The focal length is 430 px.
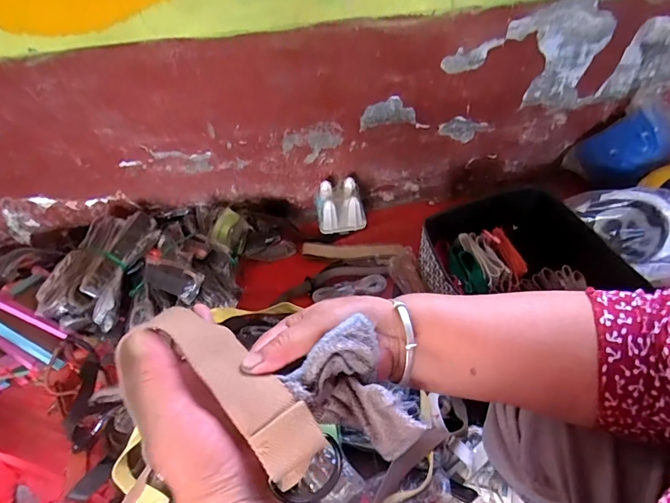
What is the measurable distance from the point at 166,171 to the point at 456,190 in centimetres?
79.8

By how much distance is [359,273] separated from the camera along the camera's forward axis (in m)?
1.069

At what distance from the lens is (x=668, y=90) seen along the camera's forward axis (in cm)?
107.1

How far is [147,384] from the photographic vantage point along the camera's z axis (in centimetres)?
24.1

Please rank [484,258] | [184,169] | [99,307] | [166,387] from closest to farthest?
[166,387] < [99,307] < [484,258] < [184,169]

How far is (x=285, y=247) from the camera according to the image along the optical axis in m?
1.128

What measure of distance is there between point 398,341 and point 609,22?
978 mm

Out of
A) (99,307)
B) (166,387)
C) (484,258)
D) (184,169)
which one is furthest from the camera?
(184,169)

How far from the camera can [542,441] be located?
41.2 centimetres

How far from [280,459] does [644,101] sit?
1269 millimetres

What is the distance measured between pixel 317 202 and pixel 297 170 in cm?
10.1

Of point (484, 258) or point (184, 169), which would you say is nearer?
point (484, 258)

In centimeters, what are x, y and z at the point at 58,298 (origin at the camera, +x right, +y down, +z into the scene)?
(-53.8, 9.1, 83.1)

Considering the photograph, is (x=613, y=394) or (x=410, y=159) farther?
(x=410, y=159)

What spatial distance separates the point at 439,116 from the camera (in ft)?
3.451

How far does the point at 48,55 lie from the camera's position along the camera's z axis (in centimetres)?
84.1

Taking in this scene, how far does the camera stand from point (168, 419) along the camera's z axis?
0.238 meters

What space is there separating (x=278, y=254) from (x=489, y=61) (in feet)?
2.241

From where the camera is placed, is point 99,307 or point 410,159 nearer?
point 99,307

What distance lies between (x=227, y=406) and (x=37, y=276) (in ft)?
2.978

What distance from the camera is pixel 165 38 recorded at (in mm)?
854

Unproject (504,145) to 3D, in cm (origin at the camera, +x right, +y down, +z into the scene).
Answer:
(45.4, -28.4, 114.2)

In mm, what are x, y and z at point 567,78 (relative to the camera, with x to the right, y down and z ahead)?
(557, -413, 1021)
